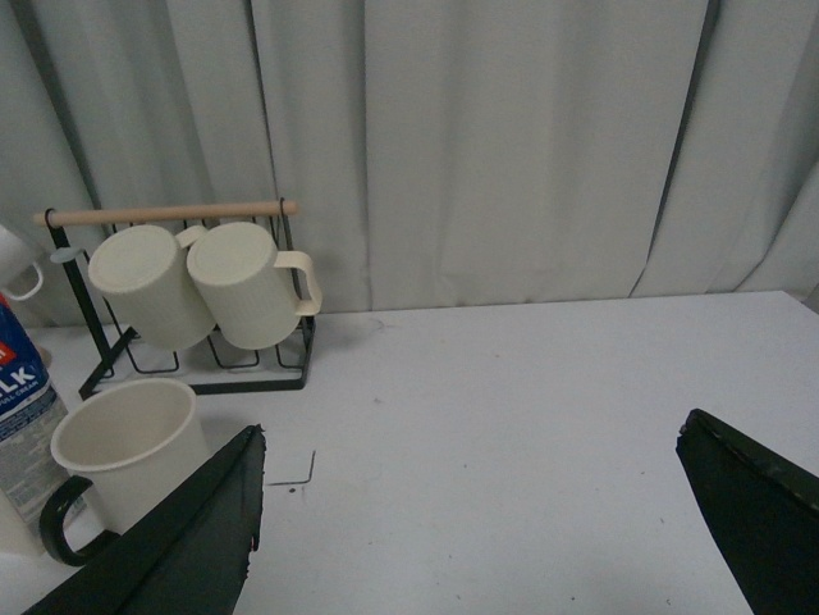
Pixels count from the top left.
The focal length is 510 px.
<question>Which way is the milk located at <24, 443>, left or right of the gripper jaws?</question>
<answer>Left.</answer>
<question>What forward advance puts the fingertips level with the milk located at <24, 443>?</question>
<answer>Approximately 16.9 cm.</answer>
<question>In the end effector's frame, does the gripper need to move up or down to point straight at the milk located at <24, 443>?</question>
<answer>Down.</answer>
